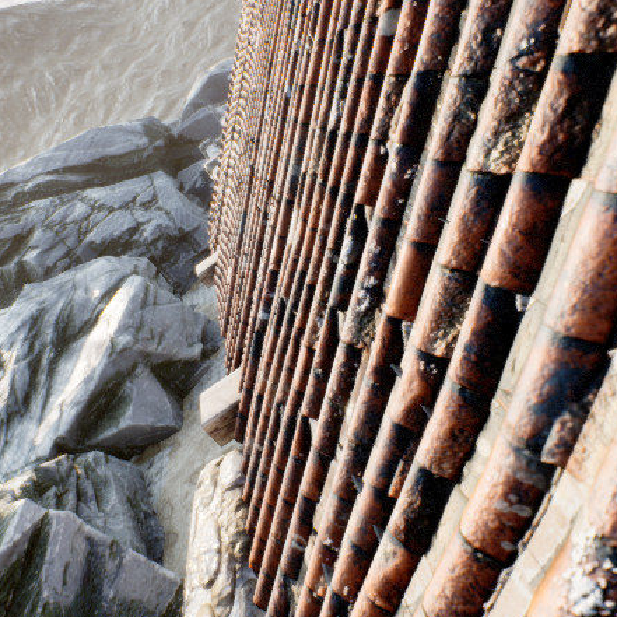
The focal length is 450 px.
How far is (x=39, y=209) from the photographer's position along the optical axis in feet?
53.9

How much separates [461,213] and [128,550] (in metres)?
6.02

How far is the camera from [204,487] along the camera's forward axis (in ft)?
9.91

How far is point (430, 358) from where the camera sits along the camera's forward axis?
3.82 feet

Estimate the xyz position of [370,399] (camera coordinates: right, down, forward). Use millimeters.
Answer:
(177, 267, 1442)

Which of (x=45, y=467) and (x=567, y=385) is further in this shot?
(x=45, y=467)

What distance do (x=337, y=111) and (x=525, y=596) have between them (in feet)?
5.52

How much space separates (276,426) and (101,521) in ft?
19.8

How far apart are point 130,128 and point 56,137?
179ft

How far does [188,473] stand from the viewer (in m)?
8.22

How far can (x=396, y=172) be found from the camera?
1.33m

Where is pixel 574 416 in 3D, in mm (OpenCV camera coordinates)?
(411, 161, 786)

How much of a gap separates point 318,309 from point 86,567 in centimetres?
510

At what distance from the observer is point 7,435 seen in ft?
31.3

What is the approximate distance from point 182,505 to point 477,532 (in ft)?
25.4

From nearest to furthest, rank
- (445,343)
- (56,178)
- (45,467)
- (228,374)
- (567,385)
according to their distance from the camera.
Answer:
(567,385) < (445,343) < (228,374) < (45,467) < (56,178)

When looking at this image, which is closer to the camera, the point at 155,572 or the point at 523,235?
the point at 523,235

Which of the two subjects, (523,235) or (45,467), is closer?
(523,235)

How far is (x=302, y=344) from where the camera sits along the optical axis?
1985 millimetres

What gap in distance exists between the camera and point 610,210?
69cm

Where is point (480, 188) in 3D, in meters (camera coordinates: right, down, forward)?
(0.37, -0.27, 1.01)

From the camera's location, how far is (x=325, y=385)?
5.98 feet

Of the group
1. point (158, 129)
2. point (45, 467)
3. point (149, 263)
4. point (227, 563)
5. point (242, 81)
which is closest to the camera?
point (227, 563)
